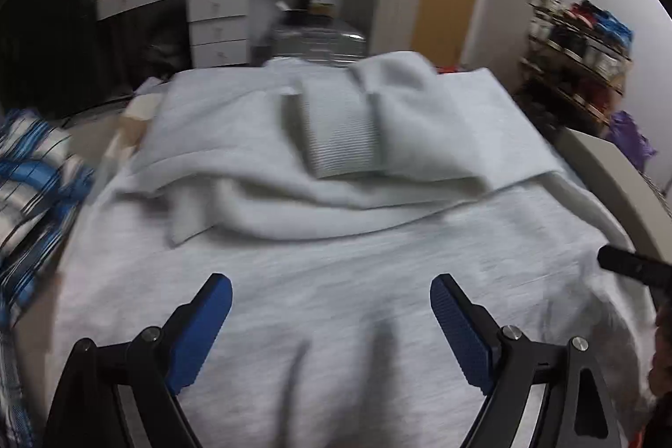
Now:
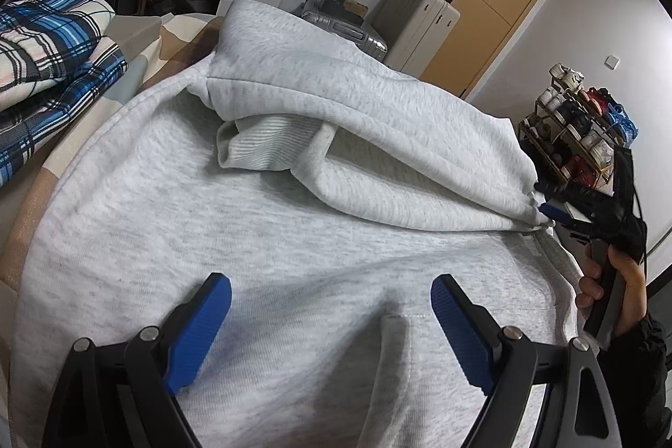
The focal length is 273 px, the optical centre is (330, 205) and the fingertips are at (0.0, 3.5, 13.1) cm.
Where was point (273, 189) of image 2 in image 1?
[219, 240]
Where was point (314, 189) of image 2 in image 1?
[246, 231]
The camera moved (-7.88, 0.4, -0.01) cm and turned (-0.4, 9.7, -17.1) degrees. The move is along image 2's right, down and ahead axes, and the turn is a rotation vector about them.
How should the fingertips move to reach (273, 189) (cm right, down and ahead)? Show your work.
Match in image 1: (219, 240)
Lens distortion: small
With the camera's turn undone = (219, 240) rotated by (0.4, -9.7, 17.1) degrees = (155, 197)
Parallax in x = 155 - 273 = -118 px
Pixels from centre = 155 - 330 = -175 px
Depth = (focal length * move right - pixels from centre * move ahead) / parallax = (273 * (-7.88) - (-175) * (-0.01)) / (-118) = (-2151.24 - 1.75) / (-118) = -2152.99 / (-118) = 18.2 cm
Right of the camera = (x - centre x) * depth / focal length = (273 - 330) * 18.2 / 273 = -3.8 cm
Down from the camera = (y - centre y) * depth / focal length = (189 - 205) * 18.2 / 273 = -1.1 cm
Offset = (right, down, depth) - fingertips = (-3.8, -1.1, 18.2) - (0.0, 3.5, 13.1) = (-3.8, -4.6, 5.1) cm
Between the fingers? no
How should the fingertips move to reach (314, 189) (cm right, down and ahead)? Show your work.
Match in image 1: (246, 231)
Lens distortion: small
With the camera's turn undone = (246, 231) rotated by (0.4, -9.7, 17.1) degrees = (189, 196)
Parallax in x = 189 - 314 = -125 px
Pixels from centre = 189 - 330 = -141 px
Depth = (focal length * move right - pixels from centre * move ahead) / parallax = (273 * (-7.88) - (-141) * (-0.01)) / (-125) = (-2151.24 - 1.41) / (-125) = -2152.65 / (-125) = 17.2 cm
Right of the camera = (x - centre x) * depth / focal length = (314 - 330) * 17.2 / 273 = -1.0 cm
Down from the camera = (y - centre y) * depth / focal length = (189 - 205) * 17.2 / 273 = -1.0 cm
Offset = (right, down, depth) - fingertips = (-1.0, -1.0, 17.2) - (0.0, 3.5, 13.1) = (-1.0, -4.5, 4.1) cm
Between the fingers? no
